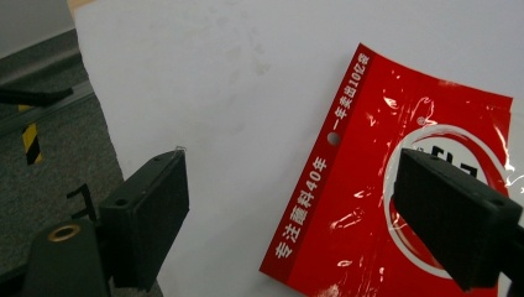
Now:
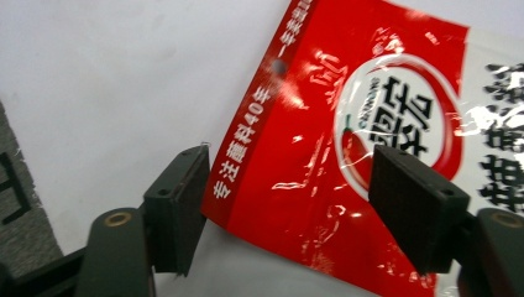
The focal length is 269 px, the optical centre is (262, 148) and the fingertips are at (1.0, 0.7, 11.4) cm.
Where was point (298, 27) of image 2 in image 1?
[349, 103]
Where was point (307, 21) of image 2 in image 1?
[356, 97]
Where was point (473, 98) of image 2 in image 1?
[522, 167]
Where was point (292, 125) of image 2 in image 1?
[346, 191]
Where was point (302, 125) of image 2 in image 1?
[354, 191]
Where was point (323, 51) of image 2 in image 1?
[371, 123]
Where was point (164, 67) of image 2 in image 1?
[236, 139]
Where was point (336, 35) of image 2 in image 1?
[383, 108]
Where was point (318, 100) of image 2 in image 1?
[368, 170]
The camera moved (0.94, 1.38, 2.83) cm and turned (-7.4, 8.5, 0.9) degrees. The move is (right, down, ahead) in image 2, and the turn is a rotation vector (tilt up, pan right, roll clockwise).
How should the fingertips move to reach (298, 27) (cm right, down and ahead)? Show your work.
Match in image 1: (349, 103)
Lens distortion: small
Without the rotation = (349, 103) rotated by (7.4, -8.5, -0.9) degrees = (308, 68)
Shift in y = 68 - 27 = 41 px
Pixels from centre = 68 - 148 = -80 px
Depth = (focal length * move down - pixels from centre * move ahead) / shift = (269 * 1.38 - (-80) * 2.83) / 41 = (371.22 - (-226.4)) / 41 = 597.62 / 41 = 14.6 cm
Right of the camera = (x - centre x) * depth / focal length = (298 - 262) * 14.6 / 269 = 2.0 cm
Down from the camera = (y - centre y) * depth / focal length = (27 - 148) * 14.6 / 269 = -6.6 cm
From the fingertips = (right, down, depth) - fingertips = (2.0, -6.6, 14.6) - (1.0, 0.7, 11.4) = (1.0, -7.3, 3.2) cm
Between the fingers? no
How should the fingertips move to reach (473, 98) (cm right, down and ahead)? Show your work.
Match in image 1: (522, 167)
Lens distortion: small
Without the rotation = (522, 167) rotated by (7.4, -8.5, -0.9) degrees = (454, 129)
Shift in y = 129 - 98 = 31 px
Pixels from centre = 129 - 148 = -19 px
Depth = (focal length * move down - pixels from centre * move ahead) / shift = (269 * 1.38 - (-19) * 2.83) / 31 = (371.22 - (-53.77)) / 31 = 424.99 / 31 = 13.7 cm
Right of the camera: about 10.9 cm
Down from the camera: about -2.6 cm
From the fingertips = (right, down, depth) - fingertips = (10.9, -2.6, 13.7) - (1.0, 0.7, 11.4) = (9.9, -3.3, 2.3) cm
Between the fingers? no
